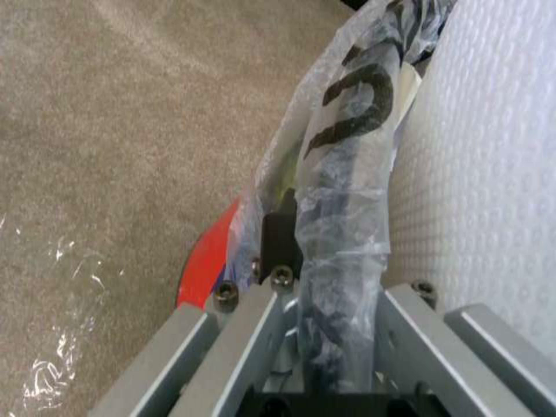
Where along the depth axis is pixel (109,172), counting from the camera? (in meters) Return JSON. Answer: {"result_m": 0.393}
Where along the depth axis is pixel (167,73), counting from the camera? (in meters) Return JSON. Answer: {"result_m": 0.487}
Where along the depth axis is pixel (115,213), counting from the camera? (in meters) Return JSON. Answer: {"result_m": 0.378}
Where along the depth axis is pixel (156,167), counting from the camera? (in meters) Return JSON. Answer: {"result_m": 0.421}
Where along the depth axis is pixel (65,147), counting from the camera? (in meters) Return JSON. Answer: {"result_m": 0.383}
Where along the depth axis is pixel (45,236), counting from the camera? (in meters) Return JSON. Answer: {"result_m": 0.340}
